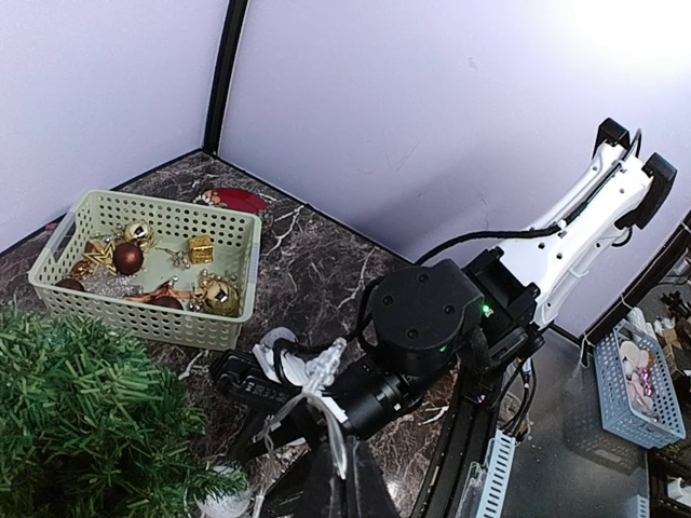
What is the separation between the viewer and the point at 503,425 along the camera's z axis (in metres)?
0.499

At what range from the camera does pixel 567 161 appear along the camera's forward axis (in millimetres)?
558

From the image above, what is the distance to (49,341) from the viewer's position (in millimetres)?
137

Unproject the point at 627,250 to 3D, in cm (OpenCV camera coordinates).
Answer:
(58.2, -1.9, 58.0)

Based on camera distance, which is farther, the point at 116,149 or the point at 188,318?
the point at 116,149

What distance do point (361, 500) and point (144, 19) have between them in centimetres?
72.9

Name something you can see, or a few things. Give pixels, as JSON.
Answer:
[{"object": "clear light-string wire", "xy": [336, 436]}]

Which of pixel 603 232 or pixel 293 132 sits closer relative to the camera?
pixel 603 232

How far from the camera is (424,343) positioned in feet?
0.678

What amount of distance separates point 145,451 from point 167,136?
73.6 cm

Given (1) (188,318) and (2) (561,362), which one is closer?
(1) (188,318)

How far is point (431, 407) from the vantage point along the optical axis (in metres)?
0.495

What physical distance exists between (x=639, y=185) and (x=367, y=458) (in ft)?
1.149

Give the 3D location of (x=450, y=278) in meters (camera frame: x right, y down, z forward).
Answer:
(0.072, 0.012, 0.226)

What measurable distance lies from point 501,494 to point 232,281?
1.639ft

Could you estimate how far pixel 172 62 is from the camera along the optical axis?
0.622 m

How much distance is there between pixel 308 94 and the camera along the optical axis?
0.720 m

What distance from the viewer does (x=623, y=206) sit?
267 mm
